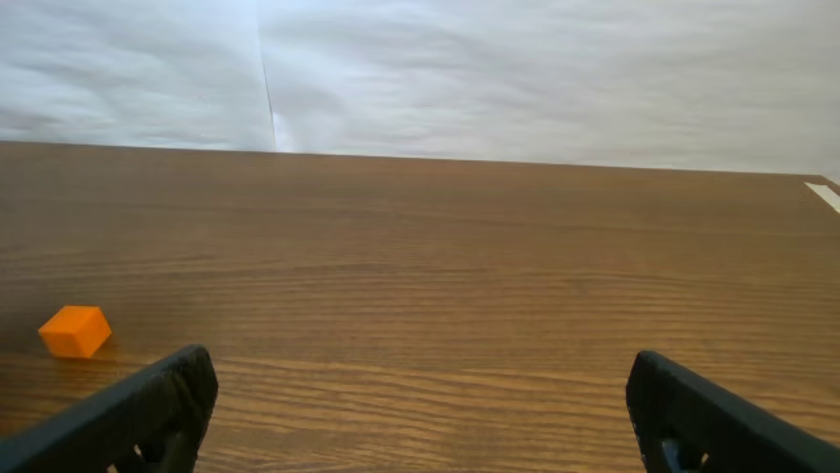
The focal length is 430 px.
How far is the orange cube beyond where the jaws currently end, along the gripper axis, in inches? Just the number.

6.1

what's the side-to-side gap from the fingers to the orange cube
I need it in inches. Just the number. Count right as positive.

-9.6

